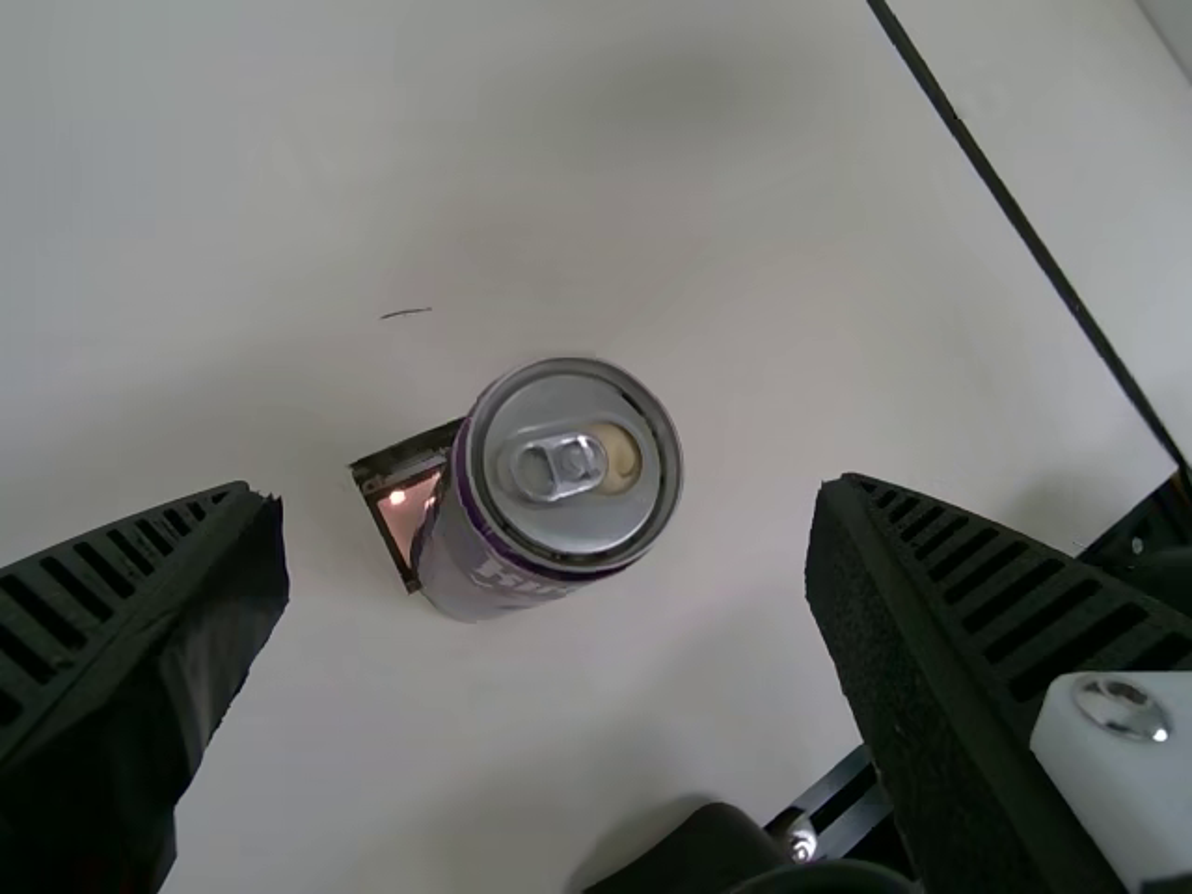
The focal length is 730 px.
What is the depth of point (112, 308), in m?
0.290
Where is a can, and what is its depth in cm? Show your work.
Pixel: (561, 485)
Edge pixels: (493, 384), (582, 585)
Size in pixels = sqrt((582 - 493)^2 + (585 - 384)^2) = 220 px
Real size: about 5.5 cm
Depth = focal length * real size / size in pixels = 730 * 5.5 / 220 = 18.2 cm
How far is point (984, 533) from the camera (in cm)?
9.3
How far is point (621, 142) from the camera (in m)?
0.398
